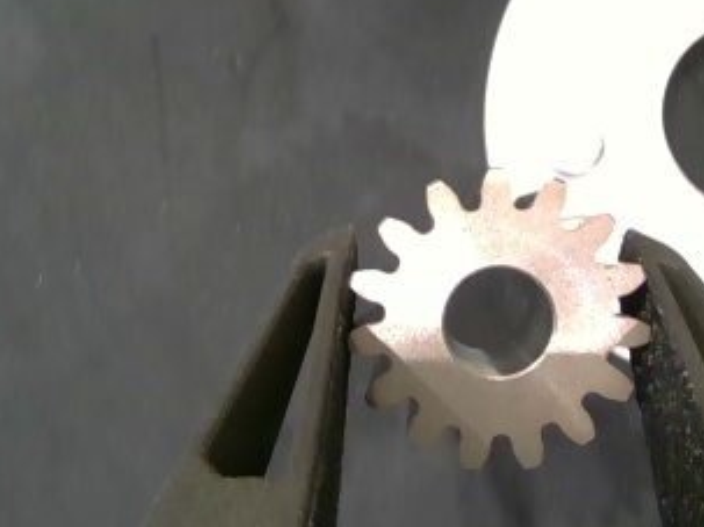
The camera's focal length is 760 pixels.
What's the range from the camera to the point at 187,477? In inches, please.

around 3.0 inches

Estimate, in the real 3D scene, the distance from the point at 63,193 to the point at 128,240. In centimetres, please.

around 2.1 centimetres

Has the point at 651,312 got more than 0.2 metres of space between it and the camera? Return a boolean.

false

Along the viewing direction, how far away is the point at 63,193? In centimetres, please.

around 20.4 centimetres

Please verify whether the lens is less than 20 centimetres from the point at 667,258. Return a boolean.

true

